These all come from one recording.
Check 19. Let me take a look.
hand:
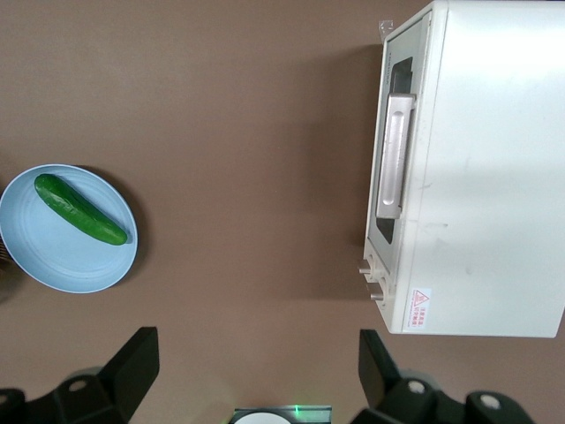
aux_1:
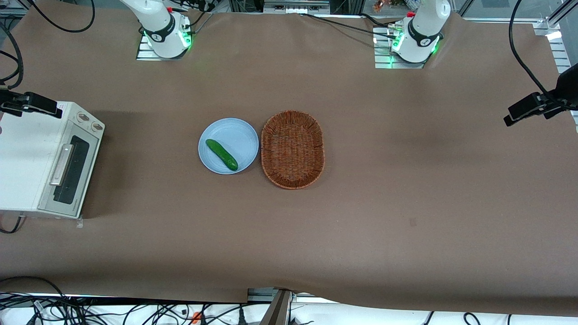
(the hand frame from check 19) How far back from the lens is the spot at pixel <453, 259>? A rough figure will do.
about 38 cm
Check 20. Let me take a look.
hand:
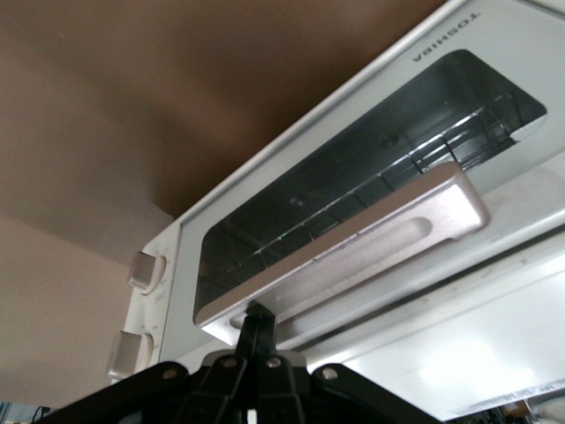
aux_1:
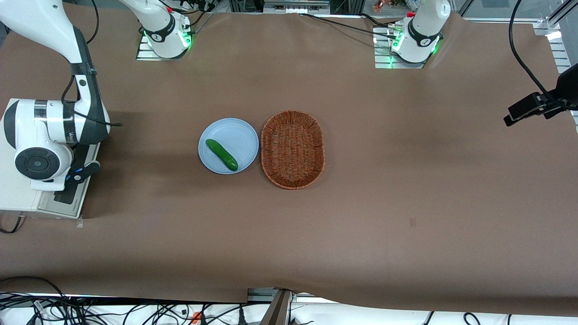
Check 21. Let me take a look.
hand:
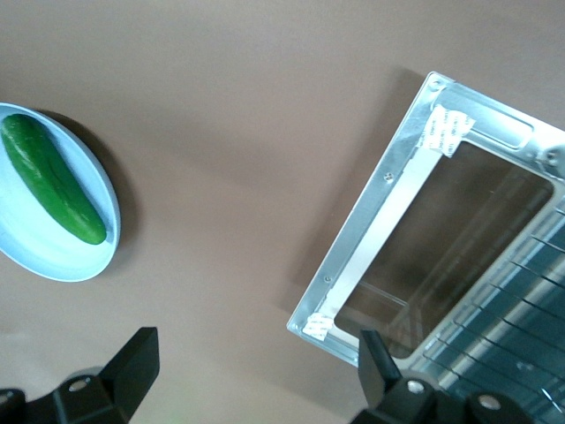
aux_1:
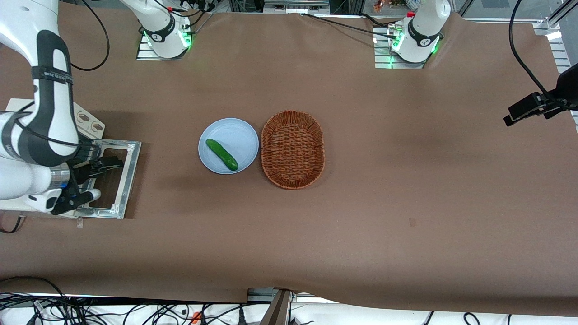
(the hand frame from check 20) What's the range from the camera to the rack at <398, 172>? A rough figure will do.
about 25 cm
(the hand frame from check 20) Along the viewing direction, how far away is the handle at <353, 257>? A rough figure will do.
about 13 cm
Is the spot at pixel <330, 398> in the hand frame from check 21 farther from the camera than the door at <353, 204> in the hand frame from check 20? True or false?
true
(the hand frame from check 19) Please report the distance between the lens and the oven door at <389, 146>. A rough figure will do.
about 36 cm
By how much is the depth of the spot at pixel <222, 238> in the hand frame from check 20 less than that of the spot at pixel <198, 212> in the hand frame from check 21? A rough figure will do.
9 cm
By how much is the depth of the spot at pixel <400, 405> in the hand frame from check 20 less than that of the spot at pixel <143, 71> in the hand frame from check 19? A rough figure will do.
42 cm
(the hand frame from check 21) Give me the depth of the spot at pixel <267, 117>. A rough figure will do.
about 32 cm
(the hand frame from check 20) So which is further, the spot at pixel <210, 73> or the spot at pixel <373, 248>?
the spot at pixel <210, 73>
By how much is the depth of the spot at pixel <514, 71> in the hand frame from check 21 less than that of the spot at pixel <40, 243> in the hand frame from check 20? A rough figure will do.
10 cm
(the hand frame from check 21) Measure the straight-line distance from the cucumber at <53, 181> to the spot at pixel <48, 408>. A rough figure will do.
about 36 cm
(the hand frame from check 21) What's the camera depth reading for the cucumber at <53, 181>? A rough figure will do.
about 37 cm
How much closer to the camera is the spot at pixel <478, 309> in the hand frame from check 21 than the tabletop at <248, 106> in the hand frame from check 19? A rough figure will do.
22 cm
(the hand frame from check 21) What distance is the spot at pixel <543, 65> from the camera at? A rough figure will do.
about 26 cm
